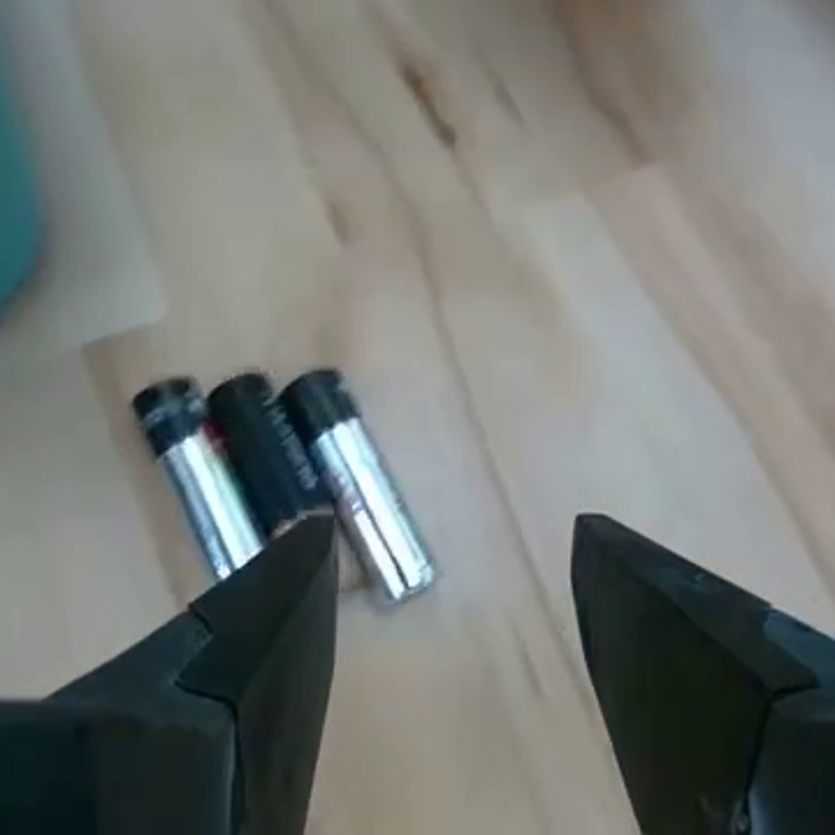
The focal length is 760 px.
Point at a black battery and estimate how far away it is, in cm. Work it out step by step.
Location: (286, 495)
Edges: (233, 467), (296, 437)
Size in pixels = sqrt((296 - 233)**2 + (467 - 437)**2) = 70 px
Physical size ~ 1.4 cm
Depth = focal length * physical size / size in pixels = 760 * 1.4 / 70 = 15.2 cm
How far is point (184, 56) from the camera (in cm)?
19.5
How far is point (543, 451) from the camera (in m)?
0.17
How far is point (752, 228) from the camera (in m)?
0.19
